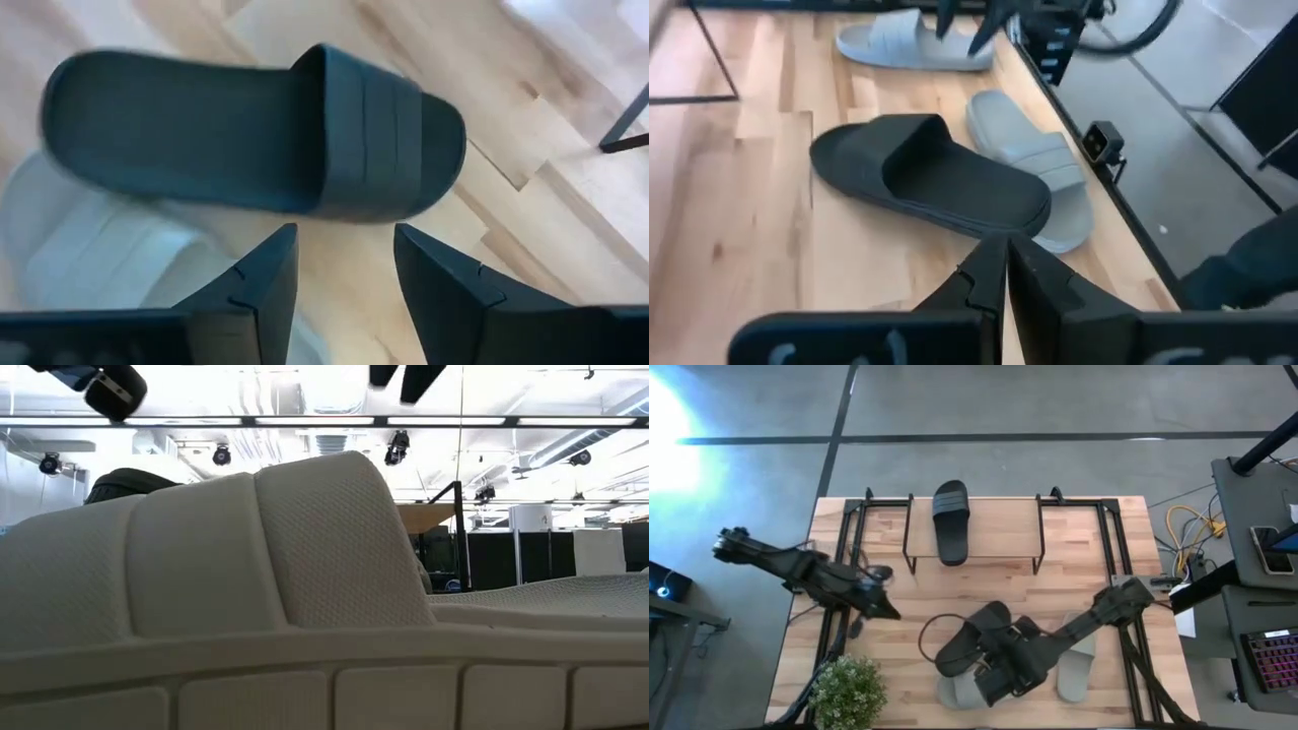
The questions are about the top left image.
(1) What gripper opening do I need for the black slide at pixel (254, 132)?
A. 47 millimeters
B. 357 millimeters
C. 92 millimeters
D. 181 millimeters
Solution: C
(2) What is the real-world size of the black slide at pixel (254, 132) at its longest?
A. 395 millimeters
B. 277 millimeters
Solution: B
